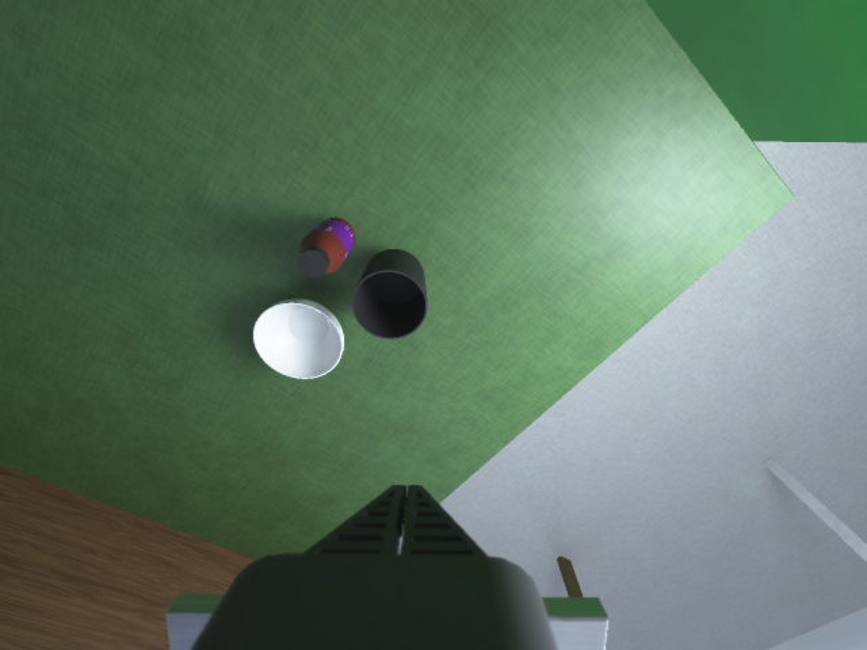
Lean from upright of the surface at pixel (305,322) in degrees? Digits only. 90
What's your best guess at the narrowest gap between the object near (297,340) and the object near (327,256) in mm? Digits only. 62
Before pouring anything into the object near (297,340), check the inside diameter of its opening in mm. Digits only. 118
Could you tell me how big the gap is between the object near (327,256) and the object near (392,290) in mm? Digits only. 28
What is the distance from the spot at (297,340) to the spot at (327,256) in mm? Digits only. 219
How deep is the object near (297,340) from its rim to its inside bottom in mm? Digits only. 50
